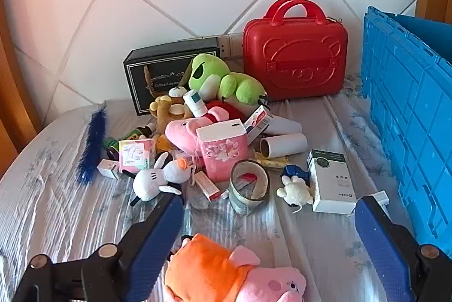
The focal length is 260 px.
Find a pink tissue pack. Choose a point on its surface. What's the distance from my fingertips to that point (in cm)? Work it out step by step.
Where the fingertips would meet: pixel (265, 196), depth ≈ 13.1 cm
Pink tissue pack: pixel (225, 149), depth ≈ 47.0 cm
Forward = object depth - fingertip depth = 47.0 - 13.1 = 33.9 cm
Right of the fingertips ≈ -7.3 cm
Down from the fingertips ≈ 0.6 cm
Straight-line distance = √(forward² + right² + down²) = √(33.9² + (-7.3)² + 0.6²) = 34.7 cm
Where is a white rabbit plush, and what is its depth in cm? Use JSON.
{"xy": [156, 178], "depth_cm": 45.7}
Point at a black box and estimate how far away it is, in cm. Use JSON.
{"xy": [164, 76], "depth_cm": 67.7}
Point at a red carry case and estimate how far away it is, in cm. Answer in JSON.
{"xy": [295, 55], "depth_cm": 67.3}
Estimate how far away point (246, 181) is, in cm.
51.1
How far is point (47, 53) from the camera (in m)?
0.65
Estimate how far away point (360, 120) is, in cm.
69.3
